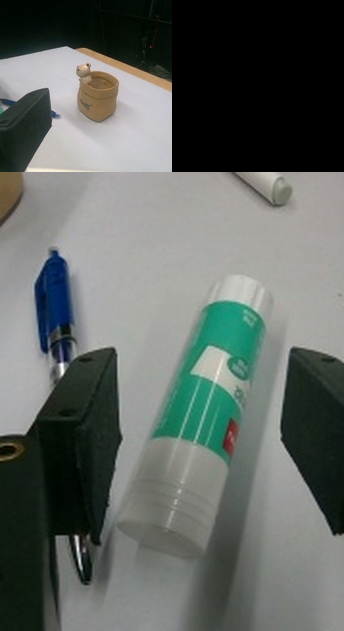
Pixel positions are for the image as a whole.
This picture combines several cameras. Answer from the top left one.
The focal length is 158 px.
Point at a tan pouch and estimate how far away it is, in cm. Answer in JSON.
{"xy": [96, 96], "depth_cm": 28.2}
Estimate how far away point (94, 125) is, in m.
0.309
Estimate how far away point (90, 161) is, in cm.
24.1
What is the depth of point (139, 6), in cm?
143.0
